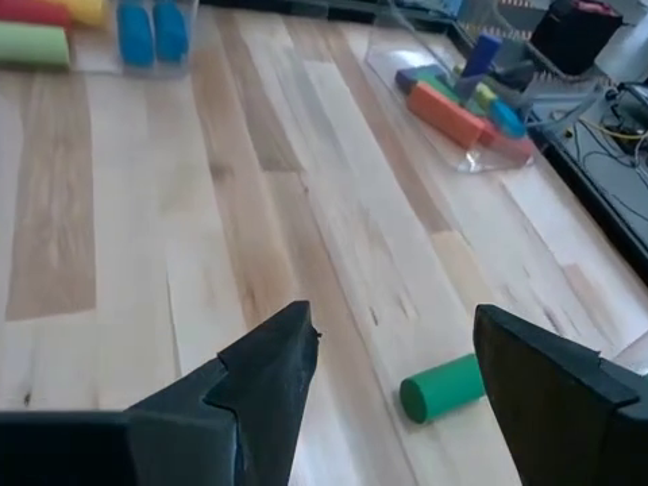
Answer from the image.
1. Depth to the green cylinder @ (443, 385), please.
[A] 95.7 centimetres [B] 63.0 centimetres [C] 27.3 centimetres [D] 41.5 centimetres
[C]
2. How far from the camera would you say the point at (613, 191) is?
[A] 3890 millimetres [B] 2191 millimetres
[B]
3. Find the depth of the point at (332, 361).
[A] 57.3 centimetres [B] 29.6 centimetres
[B]
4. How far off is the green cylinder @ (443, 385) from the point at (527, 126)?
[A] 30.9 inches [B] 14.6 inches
[B]
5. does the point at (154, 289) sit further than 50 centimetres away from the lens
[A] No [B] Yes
[A]
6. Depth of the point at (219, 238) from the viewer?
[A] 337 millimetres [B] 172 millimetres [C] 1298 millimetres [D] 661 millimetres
[A]
